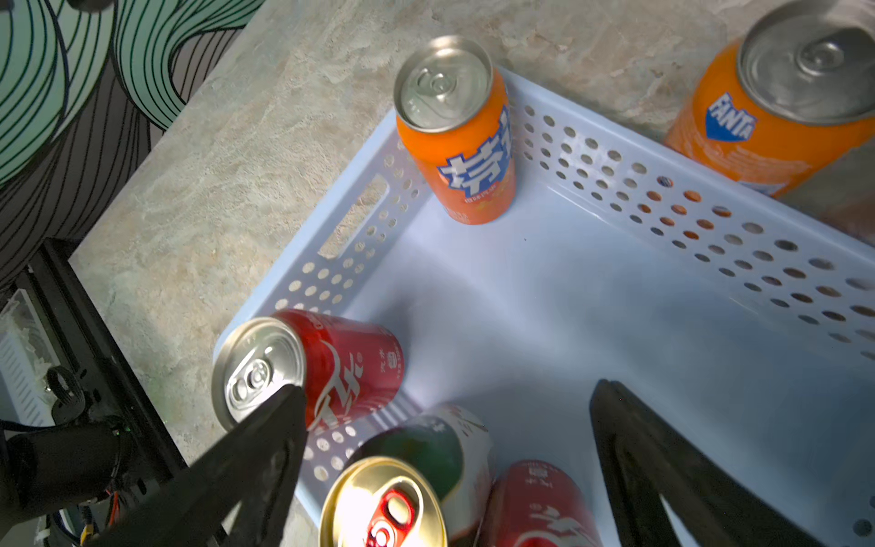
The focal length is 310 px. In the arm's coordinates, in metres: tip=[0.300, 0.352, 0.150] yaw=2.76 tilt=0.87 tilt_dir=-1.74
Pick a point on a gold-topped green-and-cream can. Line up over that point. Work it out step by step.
Gold-topped green-and-cream can: pixel (384, 507)
Going straight down, the gripper lands at: (491, 422)
Error right in the image ≈ -0.030 m
Error up in the image ≈ -0.023 m
Image right, in the arm's axes = (cos(yaw), sin(yaw)) = (cos(2.76), sin(2.76)) = (-0.928, 0.372)
Image up, in the arm's axes = (-sin(yaw), cos(yaw)) = (-0.372, -0.928)
Move = error right * image right + error up * image up = -0.030 * (-0.928, 0.372) + (-0.023) * (-0.372, -0.928) = (0.036, 0.010) m
New position = tip + move = (0.300, 0.352) + (0.036, 0.010) = (0.336, 0.362) m
Length of the move = sqrt(0.036^2 + 0.010^2) = 0.037 m
Already lined up (within 0.02 m)? 0.037 >= 0.02, so no
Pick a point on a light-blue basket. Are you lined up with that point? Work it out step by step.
Light-blue basket: pixel (615, 189)
Going straight down, the gripper lands at: (491, 422)
Error right in the image ≈ 0.093 m
Error up in the image ≈ 0.132 m
Image right, in the arm's axes = (cos(yaw), sin(yaw)) = (cos(2.76), sin(2.76)) = (-0.928, 0.372)
Image up, in the arm's axes = (-sin(yaw), cos(yaw)) = (-0.372, -0.928)
Move = error right * image right + error up * image up = 0.093 * (-0.928, 0.372) + 0.132 * (-0.372, -0.928) = (-0.135, -0.088) m
New position = tip + move = (0.300, 0.352) + (-0.135, -0.088) = (0.165, 0.264) m
Length of the move = sqrt((-0.135)^2 + (-0.088)^2) = 0.161 m
Lined up (within 0.02 m)? 0.161 >= 0.02, so no
